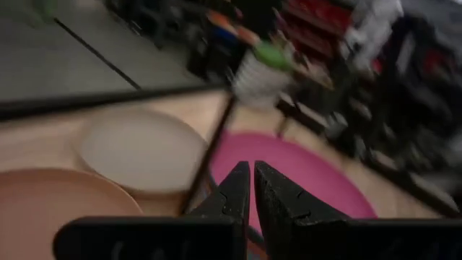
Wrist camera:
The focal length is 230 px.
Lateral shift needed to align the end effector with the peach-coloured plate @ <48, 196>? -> 192 millimeters to the left
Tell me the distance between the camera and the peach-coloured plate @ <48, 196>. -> roughly 228 millimeters
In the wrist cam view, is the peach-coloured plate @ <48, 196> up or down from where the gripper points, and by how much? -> 82 millimeters down
